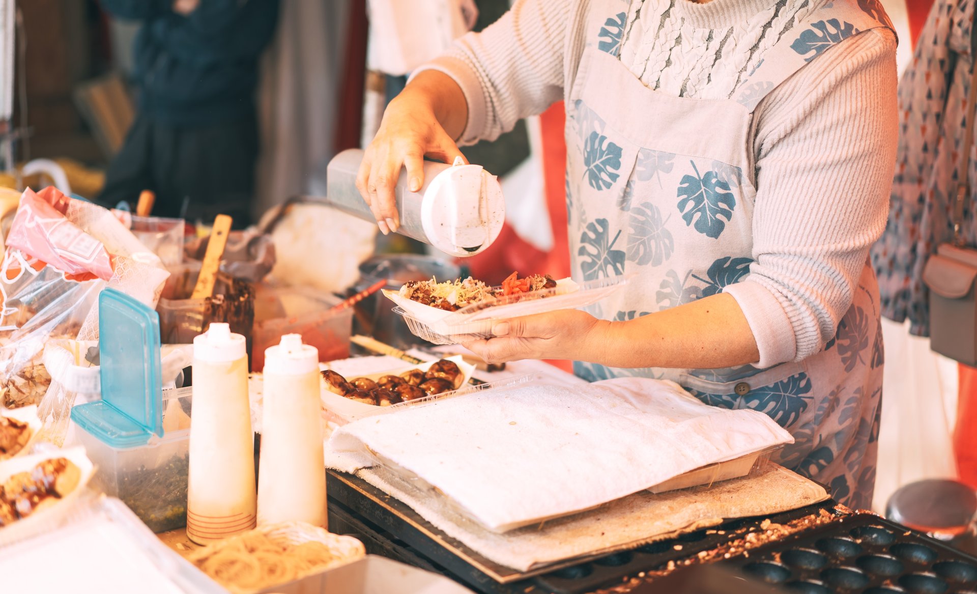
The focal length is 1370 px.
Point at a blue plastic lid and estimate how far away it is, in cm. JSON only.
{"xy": [126, 374], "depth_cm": 118.0}
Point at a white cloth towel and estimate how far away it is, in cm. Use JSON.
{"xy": [553, 445], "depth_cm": 120.8}
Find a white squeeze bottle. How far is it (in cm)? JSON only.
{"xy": [220, 441], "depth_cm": 114.1}
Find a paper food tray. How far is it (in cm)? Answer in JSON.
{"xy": [498, 309], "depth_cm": 124.3}
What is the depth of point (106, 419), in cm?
118.6
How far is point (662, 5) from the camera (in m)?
1.431
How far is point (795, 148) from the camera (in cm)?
130.1
